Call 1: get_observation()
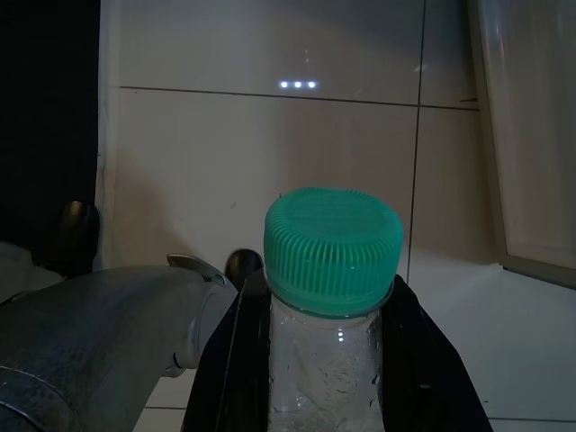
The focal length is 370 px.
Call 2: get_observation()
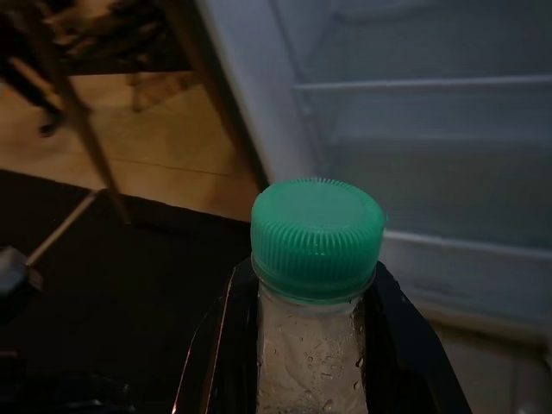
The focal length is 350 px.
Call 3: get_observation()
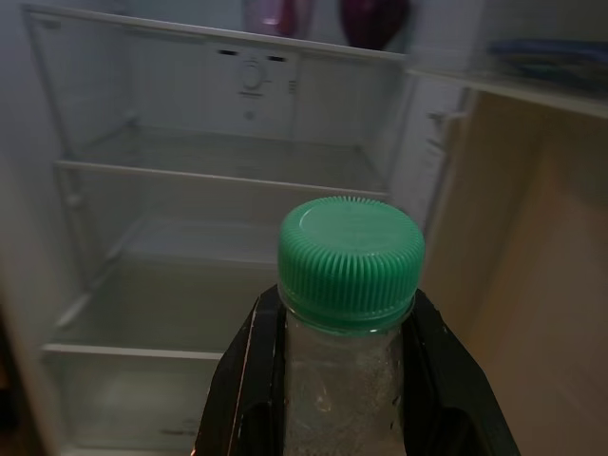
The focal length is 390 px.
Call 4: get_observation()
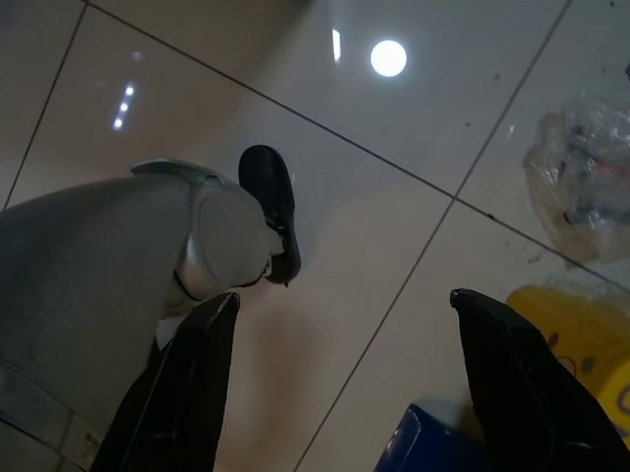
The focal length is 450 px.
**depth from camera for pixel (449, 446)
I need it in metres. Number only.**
0.643

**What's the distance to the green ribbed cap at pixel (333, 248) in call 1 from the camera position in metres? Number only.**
0.065

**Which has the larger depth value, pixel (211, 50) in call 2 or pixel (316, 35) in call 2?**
pixel (316, 35) in call 2

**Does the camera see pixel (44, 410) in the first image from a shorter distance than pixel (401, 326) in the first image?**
nope

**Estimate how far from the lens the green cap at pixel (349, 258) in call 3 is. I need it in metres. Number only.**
0.064

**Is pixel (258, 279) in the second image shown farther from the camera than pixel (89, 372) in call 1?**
nope

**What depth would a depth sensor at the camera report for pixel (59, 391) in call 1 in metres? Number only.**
0.137

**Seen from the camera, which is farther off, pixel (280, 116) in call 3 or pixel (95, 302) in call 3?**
pixel (280, 116) in call 3

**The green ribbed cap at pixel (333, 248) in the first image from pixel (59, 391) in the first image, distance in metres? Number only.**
0.134

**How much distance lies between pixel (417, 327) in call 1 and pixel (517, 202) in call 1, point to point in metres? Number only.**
0.591

